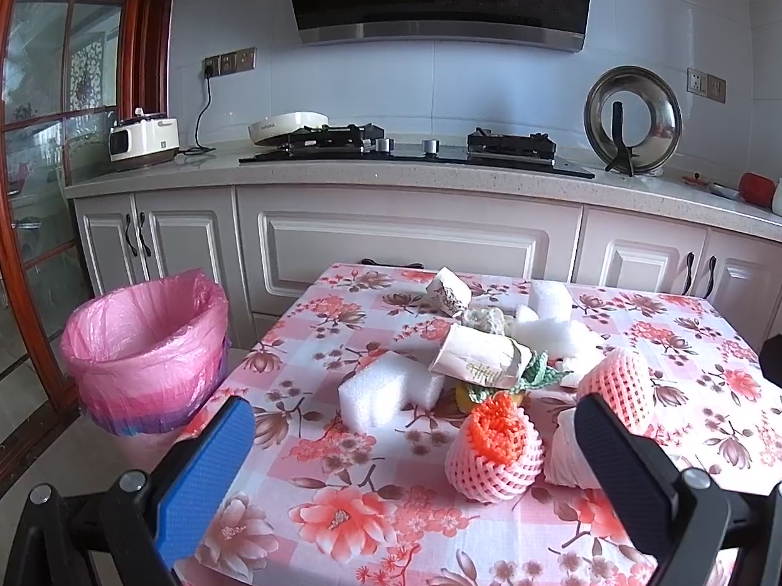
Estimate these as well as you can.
The white wrapper seen at <491, 360> width? Approx. 2.0 inches.
In the real world, how long is the white wrapper seen at <491, 360>? Approx. 3.3 inches.
Distance between the pink bag seen at <142, 352> and the white wrapper seen at <491, 360> please Approx. 14.4 inches.
